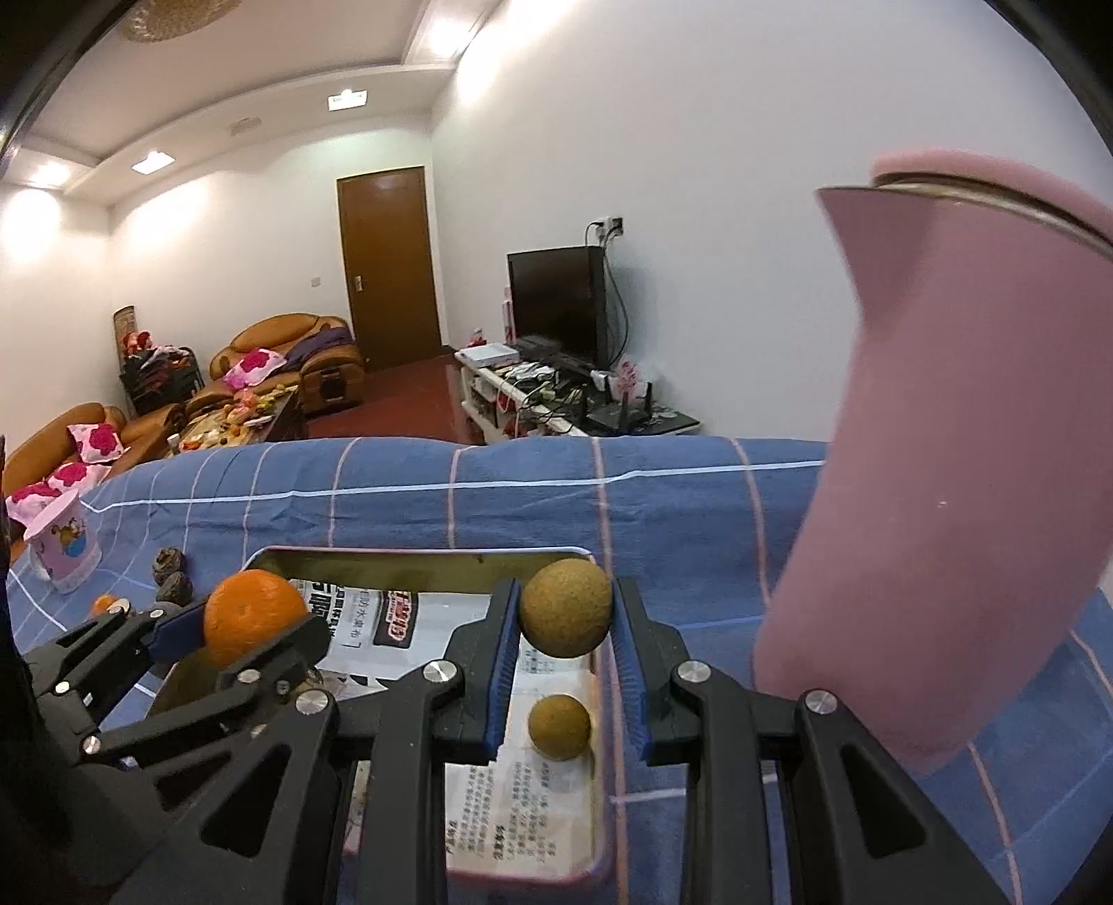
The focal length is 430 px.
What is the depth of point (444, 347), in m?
4.269
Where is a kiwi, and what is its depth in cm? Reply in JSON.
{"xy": [565, 601], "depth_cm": 10.7}
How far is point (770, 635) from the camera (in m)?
0.171
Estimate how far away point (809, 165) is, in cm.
65.6
